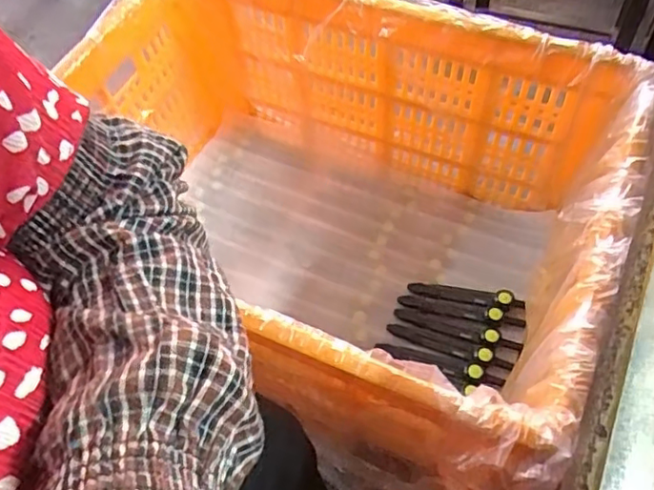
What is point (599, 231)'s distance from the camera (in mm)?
409

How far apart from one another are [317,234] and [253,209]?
9.2cm

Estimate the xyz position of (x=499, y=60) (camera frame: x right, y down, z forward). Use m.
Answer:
(0.159, -0.170, 0.539)

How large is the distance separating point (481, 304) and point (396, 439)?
0.199 meters

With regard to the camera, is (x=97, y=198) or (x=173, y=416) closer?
(x=173, y=416)

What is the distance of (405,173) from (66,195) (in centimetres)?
50.8

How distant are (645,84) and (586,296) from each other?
21.0 cm

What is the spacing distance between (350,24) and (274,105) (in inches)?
7.14

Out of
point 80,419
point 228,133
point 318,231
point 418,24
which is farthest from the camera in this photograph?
point 228,133

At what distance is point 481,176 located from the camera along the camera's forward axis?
67.9cm

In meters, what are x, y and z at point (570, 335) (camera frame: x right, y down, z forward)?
(0.155, 0.057, 0.375)

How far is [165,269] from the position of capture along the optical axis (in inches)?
10.16

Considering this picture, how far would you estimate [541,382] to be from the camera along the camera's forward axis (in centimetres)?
36.9

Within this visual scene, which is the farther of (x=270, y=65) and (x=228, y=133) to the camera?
(x=228, y=133)

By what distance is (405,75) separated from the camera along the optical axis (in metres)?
0.616

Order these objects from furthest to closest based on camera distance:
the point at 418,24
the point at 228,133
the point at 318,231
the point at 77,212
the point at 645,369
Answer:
the point at 228,133 → the point at 318,231 → the point at 418,24 → the point at 77,212 → the point at 645,369

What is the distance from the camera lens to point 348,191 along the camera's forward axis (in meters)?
0.717

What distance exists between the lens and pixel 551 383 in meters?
0.361

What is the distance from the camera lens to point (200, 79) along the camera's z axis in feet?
2.465

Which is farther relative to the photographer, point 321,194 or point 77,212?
point 321,194

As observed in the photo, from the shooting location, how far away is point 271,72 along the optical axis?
70.8 cm

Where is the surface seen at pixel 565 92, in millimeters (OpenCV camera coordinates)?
(220, -140, 537)

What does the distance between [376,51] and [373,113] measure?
0.089 m
